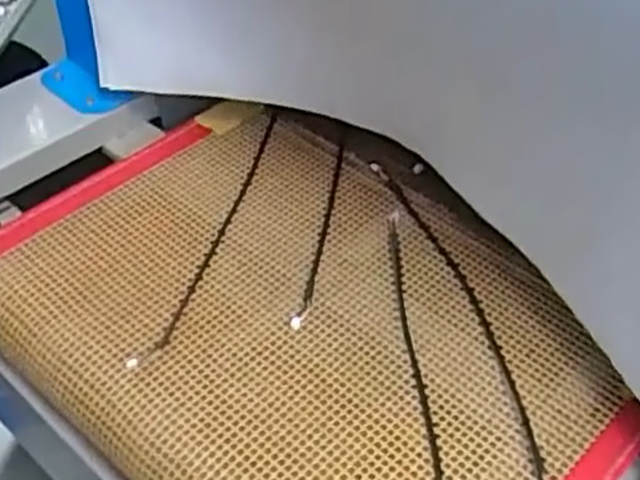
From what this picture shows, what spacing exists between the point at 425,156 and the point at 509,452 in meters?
0.19

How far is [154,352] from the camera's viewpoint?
1.605 feet

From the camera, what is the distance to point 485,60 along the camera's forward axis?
1.523 ft

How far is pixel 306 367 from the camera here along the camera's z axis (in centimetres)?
48.8

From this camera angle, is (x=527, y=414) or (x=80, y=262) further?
(x=80, y=262)

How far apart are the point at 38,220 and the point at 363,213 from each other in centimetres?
22.0

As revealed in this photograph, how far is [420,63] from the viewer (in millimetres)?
497

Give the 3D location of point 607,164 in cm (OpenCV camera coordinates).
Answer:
(14.3, -3.8, 42.0)

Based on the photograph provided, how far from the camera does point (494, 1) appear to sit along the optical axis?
0.43 metres

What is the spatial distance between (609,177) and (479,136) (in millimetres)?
99

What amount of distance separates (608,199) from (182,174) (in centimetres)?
30.2

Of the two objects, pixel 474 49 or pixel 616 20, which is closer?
pixel 616 20

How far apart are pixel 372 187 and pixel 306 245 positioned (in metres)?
0.07

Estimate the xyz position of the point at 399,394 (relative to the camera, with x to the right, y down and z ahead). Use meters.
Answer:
(0.045, 0.087, 0.478)

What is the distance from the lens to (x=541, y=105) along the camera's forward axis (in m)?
0.44

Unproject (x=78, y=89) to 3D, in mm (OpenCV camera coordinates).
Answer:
(-185, -115, 647)

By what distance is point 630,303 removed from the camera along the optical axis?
0.44 m

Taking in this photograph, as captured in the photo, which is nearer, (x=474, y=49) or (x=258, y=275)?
(x=474, y=49)

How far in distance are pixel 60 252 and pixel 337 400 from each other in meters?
0.20

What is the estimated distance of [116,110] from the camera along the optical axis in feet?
2.09

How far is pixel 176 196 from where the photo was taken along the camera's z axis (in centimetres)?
58.5

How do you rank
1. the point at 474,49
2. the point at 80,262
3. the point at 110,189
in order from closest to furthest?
the point at 474,49, the point at 80,262, the point at 110,189

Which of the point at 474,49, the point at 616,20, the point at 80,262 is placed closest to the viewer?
the point at 616,20
